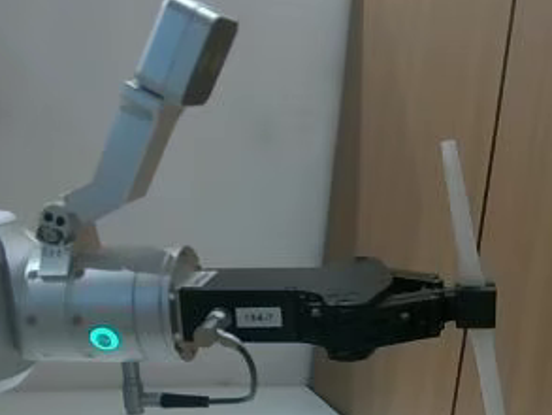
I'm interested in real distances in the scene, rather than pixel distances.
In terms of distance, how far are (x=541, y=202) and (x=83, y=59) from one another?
1.839 feet

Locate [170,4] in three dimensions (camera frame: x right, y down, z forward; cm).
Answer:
(-4.3, -8.3, 32.3)

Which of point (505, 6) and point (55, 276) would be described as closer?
point (55, 276)

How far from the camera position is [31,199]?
0.911 metres

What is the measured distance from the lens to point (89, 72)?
3.013 feet

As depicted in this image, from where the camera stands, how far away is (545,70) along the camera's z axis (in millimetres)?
643

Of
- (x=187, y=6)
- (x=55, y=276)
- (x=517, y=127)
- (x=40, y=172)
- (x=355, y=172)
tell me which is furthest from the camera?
(x=355, y=172)

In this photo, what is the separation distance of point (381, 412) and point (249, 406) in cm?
18.7

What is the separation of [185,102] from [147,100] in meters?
0.016

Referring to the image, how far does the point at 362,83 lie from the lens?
3.213ft

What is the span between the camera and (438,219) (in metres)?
0.786

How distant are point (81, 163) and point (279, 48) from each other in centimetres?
29.4

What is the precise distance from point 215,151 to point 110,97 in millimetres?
147

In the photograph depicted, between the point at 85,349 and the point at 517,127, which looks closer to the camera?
the point at 85,349

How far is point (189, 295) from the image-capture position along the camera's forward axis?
341mm

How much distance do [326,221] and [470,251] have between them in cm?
71.8

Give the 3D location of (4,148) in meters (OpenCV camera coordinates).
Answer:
(-0.315, -0.067, 0.895)

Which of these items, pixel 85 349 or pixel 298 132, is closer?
pixel 85 349

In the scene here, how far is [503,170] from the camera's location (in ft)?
2.246

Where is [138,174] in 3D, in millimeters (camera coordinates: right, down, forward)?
(-62, -14, 345)

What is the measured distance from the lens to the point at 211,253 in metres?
0.999

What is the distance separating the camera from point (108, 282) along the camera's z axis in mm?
346

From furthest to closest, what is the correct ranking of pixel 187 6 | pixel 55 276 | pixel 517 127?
1. pixel 517 127
2. pixel 55 276
3. pixel 187 6
